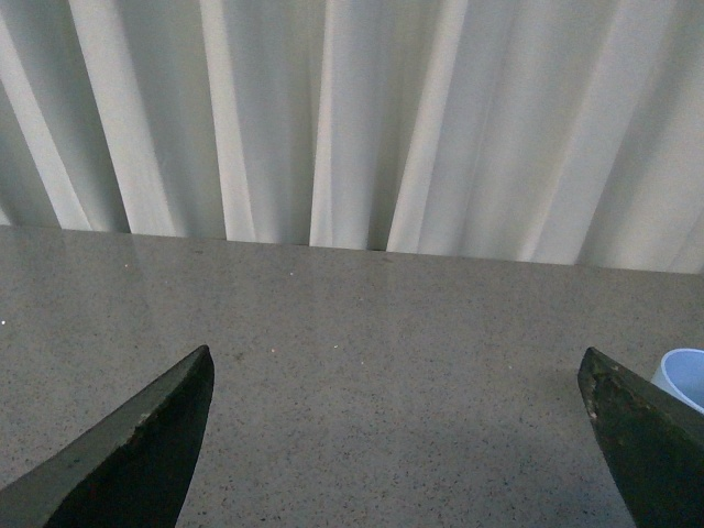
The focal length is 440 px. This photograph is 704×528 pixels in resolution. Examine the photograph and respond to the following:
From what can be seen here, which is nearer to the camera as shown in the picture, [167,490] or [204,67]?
[167,490]

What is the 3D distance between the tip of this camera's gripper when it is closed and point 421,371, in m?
0.381

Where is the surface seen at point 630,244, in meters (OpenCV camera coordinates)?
(0.417, -0.038, 0.650)

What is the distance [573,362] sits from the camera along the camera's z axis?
48.4cm

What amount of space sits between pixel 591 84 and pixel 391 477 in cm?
49.4

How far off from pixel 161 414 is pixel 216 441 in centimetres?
34.6

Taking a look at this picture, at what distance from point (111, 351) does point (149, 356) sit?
4.5 centimetres

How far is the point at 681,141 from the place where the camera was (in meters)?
0.556

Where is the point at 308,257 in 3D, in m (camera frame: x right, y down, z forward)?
(-0.065, -0.019, 0.667)

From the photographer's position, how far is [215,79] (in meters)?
0.543

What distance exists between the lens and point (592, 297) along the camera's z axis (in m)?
0.594

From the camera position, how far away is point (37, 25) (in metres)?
0.552

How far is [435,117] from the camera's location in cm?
54.9

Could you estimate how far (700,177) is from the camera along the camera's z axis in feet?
1.881

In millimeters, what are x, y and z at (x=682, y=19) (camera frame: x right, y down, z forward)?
(373, -283, 492)

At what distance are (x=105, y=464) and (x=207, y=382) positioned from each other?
1.32 inches

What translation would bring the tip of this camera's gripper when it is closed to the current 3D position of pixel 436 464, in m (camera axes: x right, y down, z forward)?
(0.063, 0.144, 0.270)

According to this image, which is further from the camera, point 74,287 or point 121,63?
point 74,287

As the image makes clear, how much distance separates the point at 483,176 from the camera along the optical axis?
61.6 centimetres

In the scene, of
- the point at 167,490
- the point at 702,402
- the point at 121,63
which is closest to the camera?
the point at 167,490

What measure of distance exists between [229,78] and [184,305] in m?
0.287

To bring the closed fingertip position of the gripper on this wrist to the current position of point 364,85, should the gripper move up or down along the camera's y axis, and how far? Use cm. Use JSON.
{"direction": "up", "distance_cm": 25.3}

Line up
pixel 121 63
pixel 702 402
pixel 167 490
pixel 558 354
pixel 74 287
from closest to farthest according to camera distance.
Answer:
pixel 167 490
pixel 702 402
pixel 558 354
pixel 121 63
pixel 74 287

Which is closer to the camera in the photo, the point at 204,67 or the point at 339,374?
the point at 339,374

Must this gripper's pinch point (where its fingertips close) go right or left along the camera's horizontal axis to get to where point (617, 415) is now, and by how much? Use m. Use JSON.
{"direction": "right", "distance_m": 0.044}

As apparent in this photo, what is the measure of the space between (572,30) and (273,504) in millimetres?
582

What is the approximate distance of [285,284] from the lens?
1.983 feet
